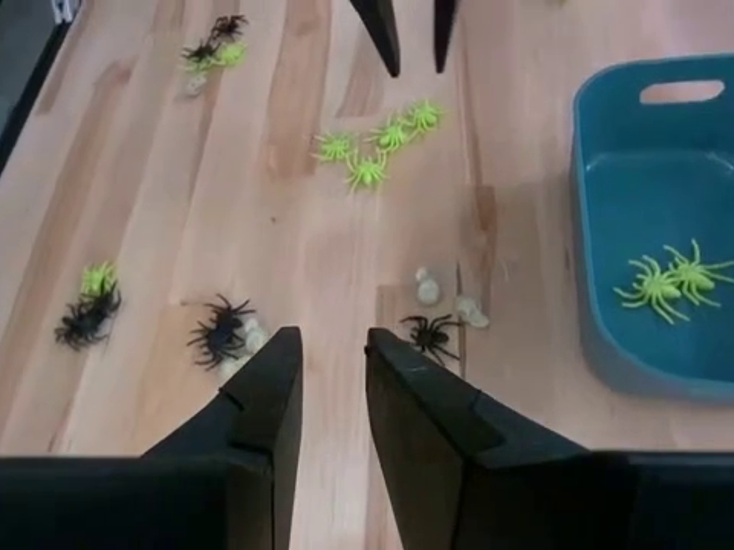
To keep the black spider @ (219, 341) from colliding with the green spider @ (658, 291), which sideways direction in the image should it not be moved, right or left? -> Right.
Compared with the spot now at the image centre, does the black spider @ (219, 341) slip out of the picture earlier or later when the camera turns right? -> Earlier.
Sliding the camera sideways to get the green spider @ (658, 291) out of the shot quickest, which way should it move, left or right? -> Left.
